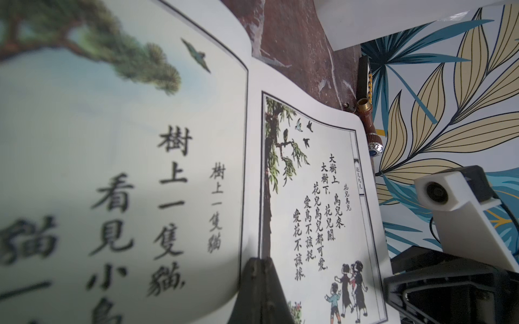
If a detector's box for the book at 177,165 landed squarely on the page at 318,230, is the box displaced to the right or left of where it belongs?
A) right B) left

A) right

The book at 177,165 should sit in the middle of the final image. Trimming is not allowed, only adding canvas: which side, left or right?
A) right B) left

B) left

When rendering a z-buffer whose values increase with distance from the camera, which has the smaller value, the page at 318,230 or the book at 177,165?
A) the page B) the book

B) the book

